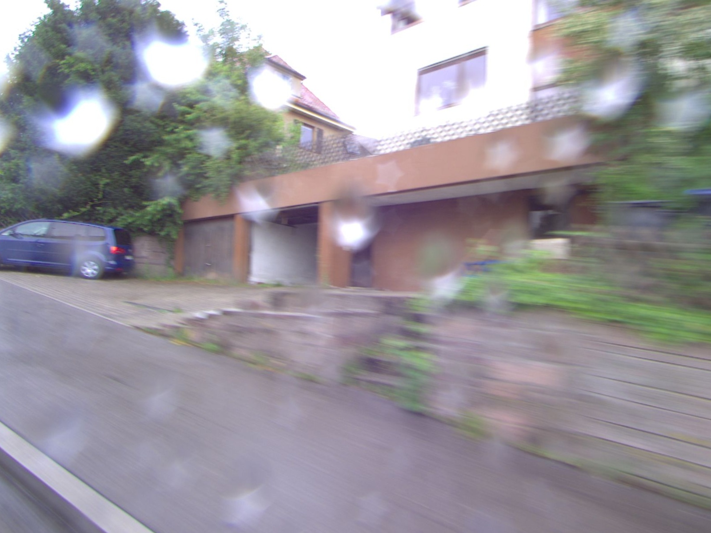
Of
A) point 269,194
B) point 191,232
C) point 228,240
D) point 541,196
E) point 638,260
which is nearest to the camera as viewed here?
point 638,260

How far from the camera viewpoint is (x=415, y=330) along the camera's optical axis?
5.37 meters

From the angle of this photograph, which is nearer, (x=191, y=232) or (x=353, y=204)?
(x=353, y=204)

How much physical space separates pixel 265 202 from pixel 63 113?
6.93 m

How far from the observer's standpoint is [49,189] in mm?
14019

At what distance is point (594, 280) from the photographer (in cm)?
338

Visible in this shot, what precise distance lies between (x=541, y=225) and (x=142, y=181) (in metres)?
12.7

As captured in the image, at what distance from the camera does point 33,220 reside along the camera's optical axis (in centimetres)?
1576

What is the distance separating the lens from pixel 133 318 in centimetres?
779

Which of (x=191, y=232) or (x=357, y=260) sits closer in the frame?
(x=357, y=260)

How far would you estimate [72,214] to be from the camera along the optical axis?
45.6ft

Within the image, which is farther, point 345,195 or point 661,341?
point 345,195

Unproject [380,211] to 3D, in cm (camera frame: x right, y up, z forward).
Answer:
(73, 152, 1273)

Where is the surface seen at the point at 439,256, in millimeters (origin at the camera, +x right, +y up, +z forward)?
(2214, 238, 11361)

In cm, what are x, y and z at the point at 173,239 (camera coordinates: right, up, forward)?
(-659, 95, 1651)

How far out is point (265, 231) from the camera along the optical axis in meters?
14.7

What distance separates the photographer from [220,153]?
45.8 ft

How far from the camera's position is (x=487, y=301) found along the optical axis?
3.74 meters

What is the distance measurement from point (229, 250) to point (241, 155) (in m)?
2.95

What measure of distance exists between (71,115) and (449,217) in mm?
11918

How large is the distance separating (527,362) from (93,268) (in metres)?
13.6

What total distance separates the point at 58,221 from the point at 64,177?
153 centimetres

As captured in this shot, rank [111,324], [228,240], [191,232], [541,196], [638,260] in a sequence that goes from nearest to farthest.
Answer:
[638,260] < [111,324] < [541,196] < [228,240] < [191,232]
